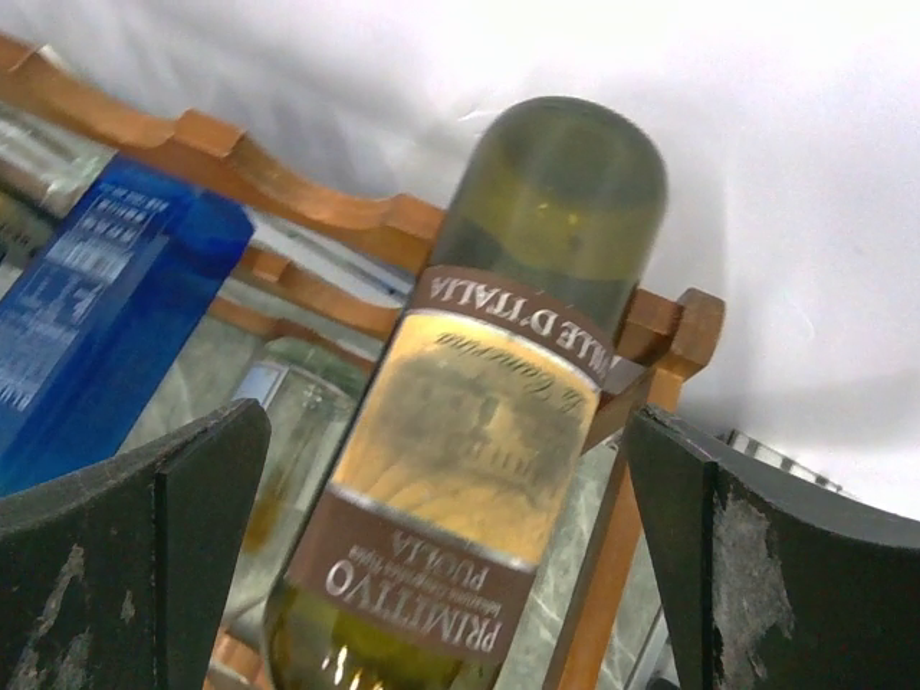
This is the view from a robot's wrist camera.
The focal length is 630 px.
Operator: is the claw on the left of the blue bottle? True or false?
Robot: false
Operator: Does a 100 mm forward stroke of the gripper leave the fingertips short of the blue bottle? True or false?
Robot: false
